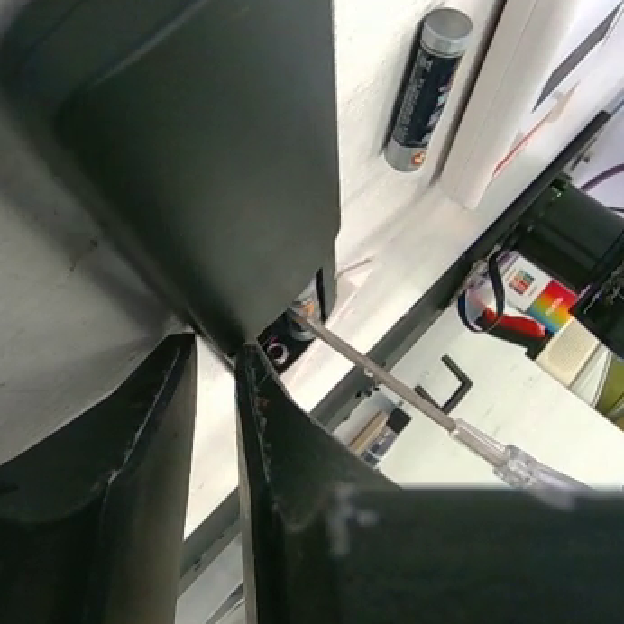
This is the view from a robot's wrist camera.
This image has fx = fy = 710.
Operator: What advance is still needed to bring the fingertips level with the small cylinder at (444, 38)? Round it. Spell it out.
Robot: Four centimetres.
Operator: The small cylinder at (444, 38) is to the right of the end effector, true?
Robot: Yes.
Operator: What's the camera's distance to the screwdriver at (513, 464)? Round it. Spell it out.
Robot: Seventeen centimetres.
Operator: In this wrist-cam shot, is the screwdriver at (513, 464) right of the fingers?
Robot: Yes.
